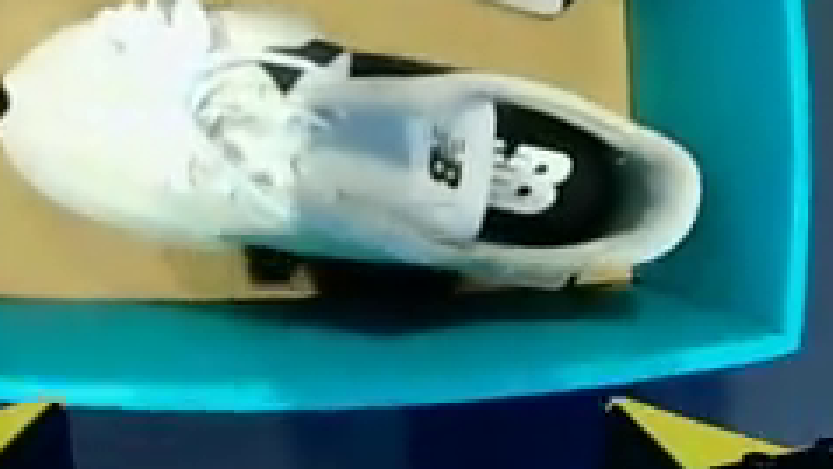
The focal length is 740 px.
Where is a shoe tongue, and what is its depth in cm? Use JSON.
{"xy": [418, 159], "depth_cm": 25.7}
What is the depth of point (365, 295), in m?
0.347
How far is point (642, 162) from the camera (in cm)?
26.2
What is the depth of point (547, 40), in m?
0.367
